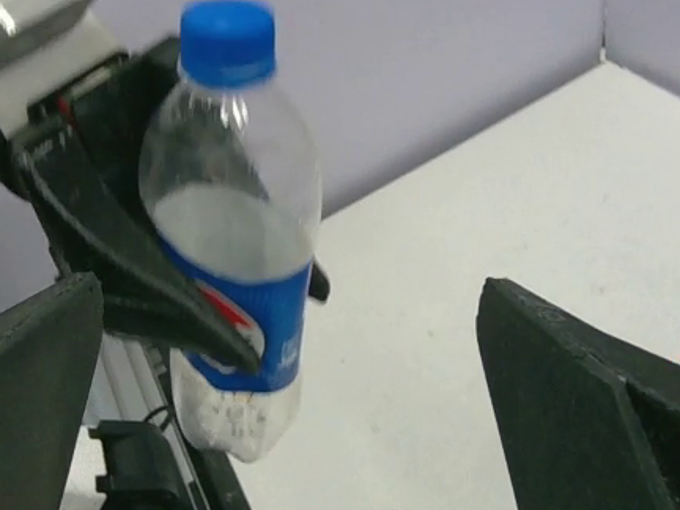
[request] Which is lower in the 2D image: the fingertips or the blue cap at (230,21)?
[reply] In the 2D image, the fingertips appear lower than the blue cap at (230,21).
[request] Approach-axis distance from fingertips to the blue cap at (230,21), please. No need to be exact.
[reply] Around 9cm forward.
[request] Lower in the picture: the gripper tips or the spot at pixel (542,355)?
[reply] The spot at pixel (542,355) is lower in the picture.
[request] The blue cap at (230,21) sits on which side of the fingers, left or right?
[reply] Left, no doubt.
